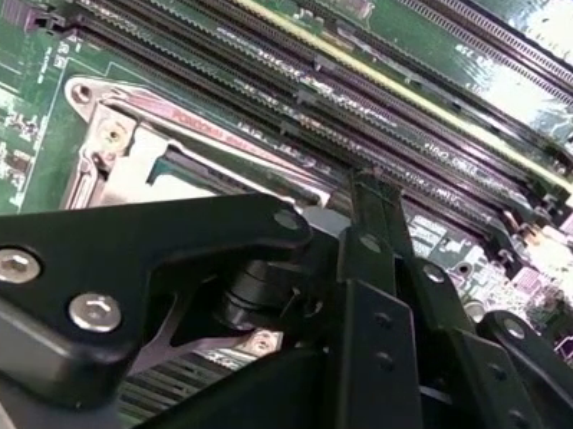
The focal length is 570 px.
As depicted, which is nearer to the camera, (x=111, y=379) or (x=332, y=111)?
(x=111, y=379)

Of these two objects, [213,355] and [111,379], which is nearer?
[111,379]

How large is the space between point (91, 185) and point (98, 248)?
0.299 feet

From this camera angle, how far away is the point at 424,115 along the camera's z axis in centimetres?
15.6

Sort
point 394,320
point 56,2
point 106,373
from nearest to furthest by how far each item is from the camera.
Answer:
point 106,373 < point 394,320 < point 56,2

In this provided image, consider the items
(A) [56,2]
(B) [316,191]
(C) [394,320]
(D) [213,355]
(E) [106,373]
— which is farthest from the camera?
(D) [213,355]

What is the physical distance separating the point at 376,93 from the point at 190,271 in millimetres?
82

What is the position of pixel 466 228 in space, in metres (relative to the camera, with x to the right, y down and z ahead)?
(0.055, 0.004, 0.170)

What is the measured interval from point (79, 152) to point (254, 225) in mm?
85

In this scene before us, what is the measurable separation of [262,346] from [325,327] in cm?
11.1

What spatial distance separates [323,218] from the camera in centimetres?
13.7

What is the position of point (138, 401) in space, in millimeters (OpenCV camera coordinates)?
(-55, 70, 212)

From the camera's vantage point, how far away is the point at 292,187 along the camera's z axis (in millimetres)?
168

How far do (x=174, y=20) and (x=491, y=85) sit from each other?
0.09 metres

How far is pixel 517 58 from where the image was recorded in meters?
0.14

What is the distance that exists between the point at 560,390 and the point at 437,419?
0.03m

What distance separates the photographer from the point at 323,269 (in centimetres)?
11.5

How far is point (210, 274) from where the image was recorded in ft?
0.34

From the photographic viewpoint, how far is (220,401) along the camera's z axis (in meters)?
0.07

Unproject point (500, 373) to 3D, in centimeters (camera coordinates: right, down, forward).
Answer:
(3.5, 2.6, 9.0)

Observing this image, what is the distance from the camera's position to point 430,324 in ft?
0.34

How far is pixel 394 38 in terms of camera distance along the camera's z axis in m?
0.15

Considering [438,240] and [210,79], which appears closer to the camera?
[210,79]
